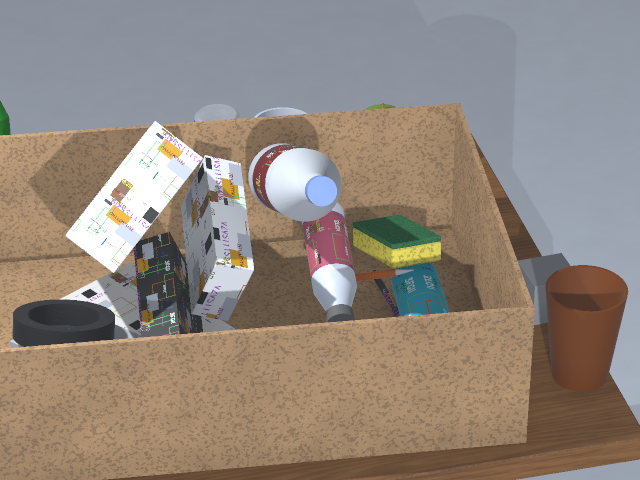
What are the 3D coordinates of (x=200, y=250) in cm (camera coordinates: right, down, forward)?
(-12.7, 1.1, 235.1)

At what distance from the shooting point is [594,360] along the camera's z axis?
231.8 cm

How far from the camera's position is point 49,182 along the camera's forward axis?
2488mm

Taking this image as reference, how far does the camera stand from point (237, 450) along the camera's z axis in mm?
2231

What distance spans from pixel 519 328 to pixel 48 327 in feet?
1.572

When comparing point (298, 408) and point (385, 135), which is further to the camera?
point (385, 135)

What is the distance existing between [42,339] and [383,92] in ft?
7.500

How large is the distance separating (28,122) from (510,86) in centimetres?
97.3

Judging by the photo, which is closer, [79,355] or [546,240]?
[79,355]

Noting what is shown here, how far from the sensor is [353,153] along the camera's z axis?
8.268 ft

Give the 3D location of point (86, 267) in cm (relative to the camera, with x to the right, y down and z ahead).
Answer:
(-26.7, 3.1, 253.2)

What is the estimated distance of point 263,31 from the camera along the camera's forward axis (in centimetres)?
467.6

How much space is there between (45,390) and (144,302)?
183 mm

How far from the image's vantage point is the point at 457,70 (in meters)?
4.539

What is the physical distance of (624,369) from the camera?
12.172 feet

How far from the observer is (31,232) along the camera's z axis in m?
2.522
